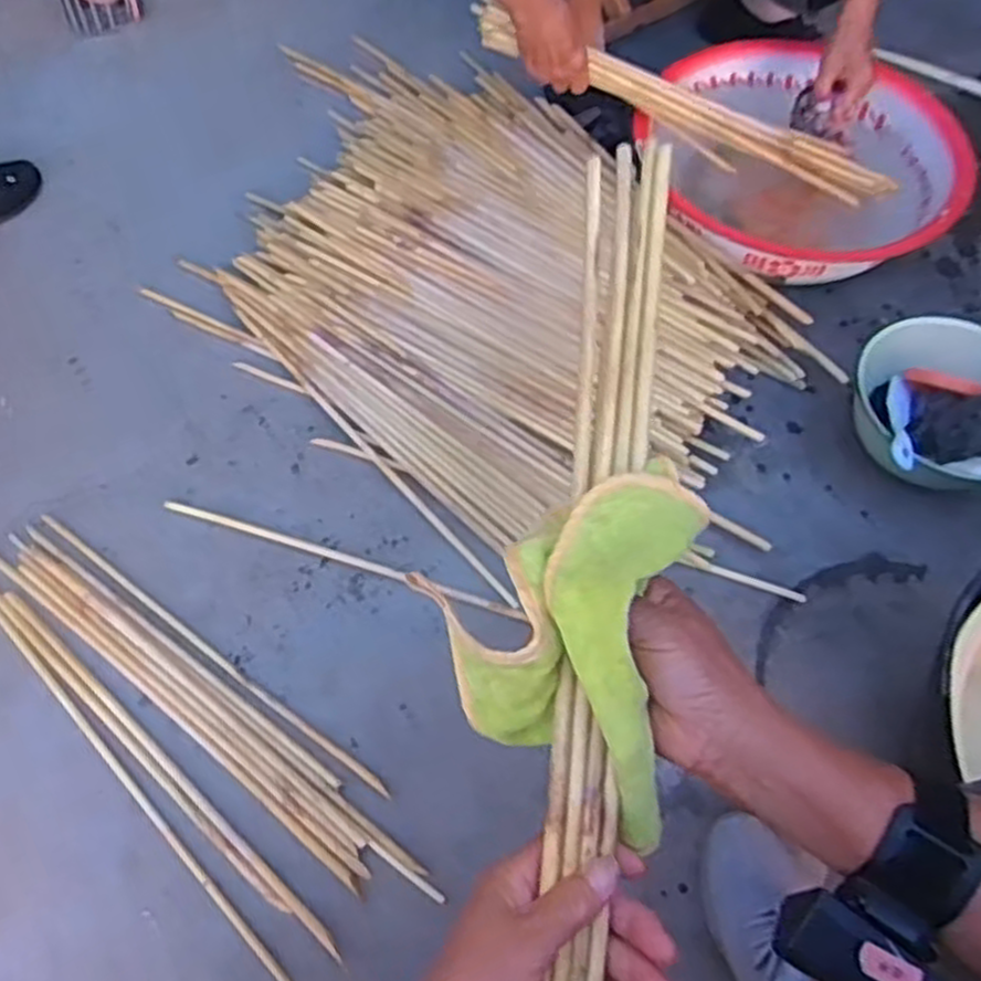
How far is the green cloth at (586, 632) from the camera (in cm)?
42.6
